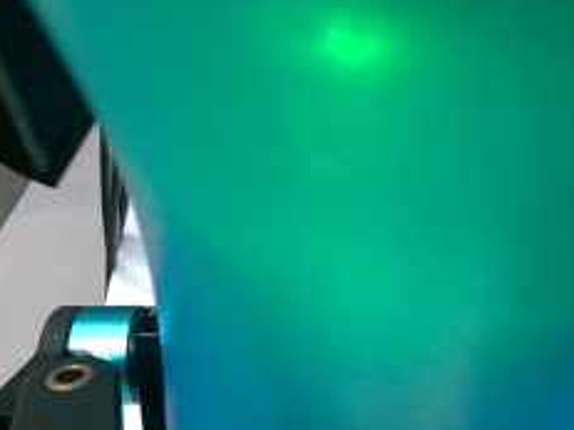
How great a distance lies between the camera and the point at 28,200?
1.566 metres

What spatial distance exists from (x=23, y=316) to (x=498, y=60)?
4.342 ft

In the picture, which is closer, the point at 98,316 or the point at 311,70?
the point at 311,70

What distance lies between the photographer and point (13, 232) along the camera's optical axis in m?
1.441

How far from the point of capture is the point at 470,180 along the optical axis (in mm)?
47

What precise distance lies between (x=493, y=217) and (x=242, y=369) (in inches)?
1.21

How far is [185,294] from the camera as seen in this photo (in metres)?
0.060

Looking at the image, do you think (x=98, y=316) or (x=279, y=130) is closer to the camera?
(x=279, y=130)

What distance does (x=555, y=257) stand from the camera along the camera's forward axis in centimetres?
4.9

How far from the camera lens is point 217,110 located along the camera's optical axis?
5.0 centimetres

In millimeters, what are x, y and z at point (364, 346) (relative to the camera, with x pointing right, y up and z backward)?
(8, -13, -54)

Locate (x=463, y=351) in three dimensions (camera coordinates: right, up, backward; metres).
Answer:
(0.017, -0.013, -0.052)

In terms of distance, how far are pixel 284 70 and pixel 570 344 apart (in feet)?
0.124

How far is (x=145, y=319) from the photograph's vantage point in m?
0.093

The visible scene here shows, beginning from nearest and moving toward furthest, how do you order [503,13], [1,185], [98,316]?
[503,13] < [98,316] < [1,185]

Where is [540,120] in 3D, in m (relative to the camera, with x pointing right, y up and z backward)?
(0.021, 0.008, -0.044)

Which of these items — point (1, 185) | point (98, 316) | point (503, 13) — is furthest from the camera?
point (1, 185)

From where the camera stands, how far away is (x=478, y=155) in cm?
4.6

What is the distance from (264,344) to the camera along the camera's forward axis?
0.056 metres

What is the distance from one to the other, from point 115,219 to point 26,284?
1.094m

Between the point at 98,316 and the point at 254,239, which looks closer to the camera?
the point at 254,239

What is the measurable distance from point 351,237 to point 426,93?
14 millimetres

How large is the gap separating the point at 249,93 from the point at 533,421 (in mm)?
45
